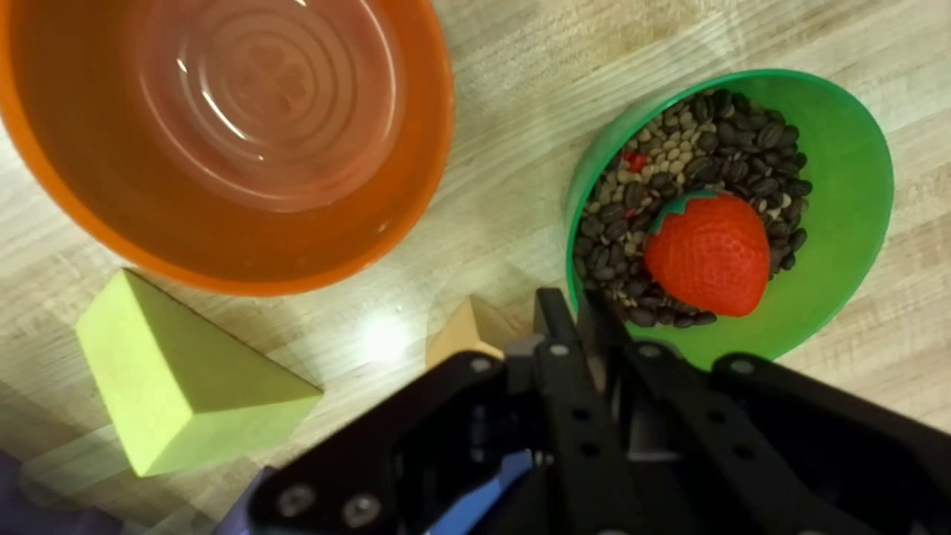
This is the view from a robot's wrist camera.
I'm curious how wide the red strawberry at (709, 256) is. approximately 1.7 inches
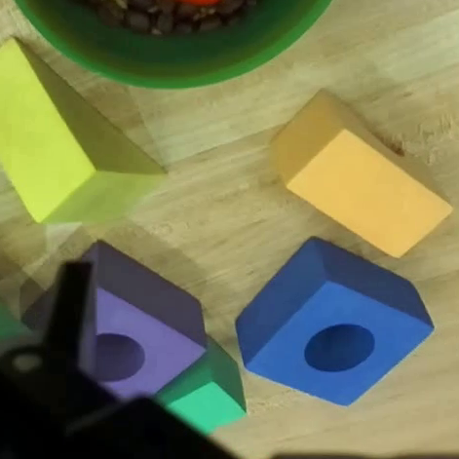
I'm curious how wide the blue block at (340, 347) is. approximately 3.2 inches
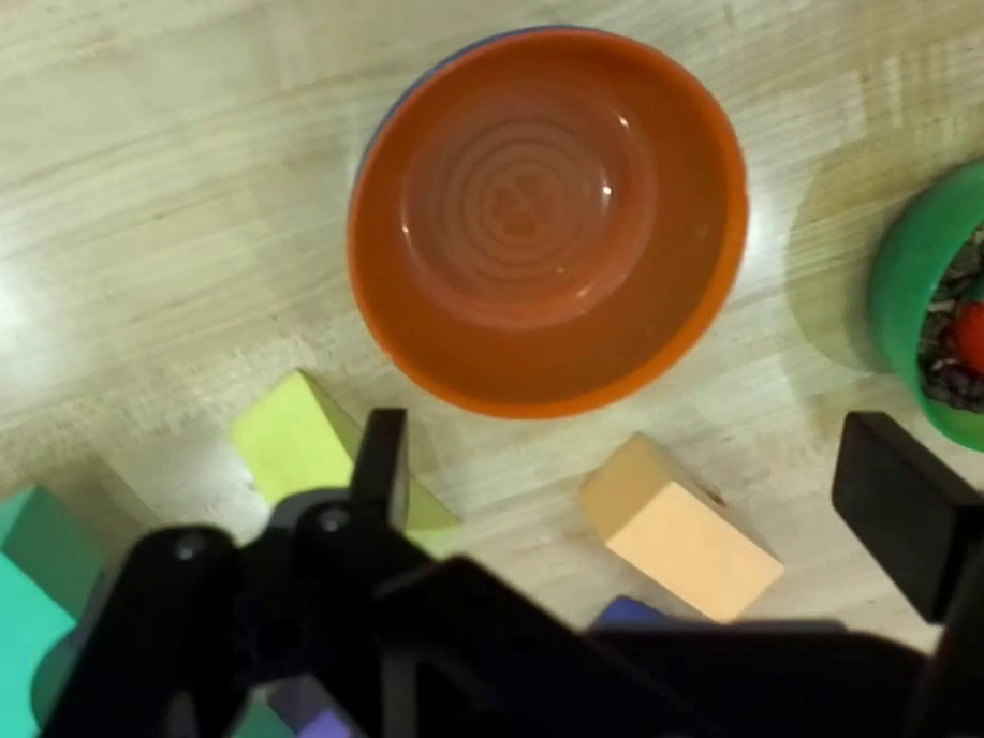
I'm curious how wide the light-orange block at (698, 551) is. approximately 1.6 inches
